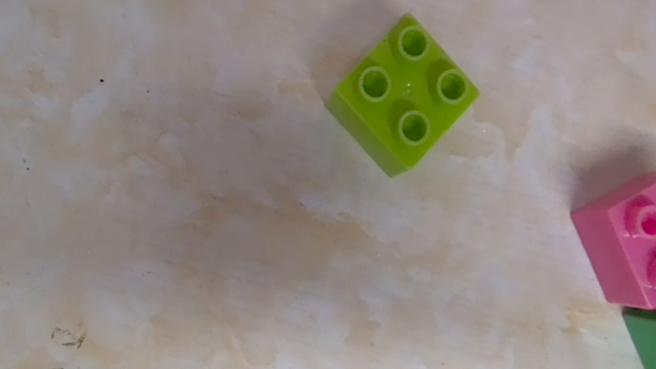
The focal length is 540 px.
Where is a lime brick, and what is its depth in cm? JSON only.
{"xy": [404, 95], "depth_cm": 15.6}
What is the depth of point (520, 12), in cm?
18.1
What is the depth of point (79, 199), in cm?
16.6
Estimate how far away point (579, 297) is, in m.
0.182
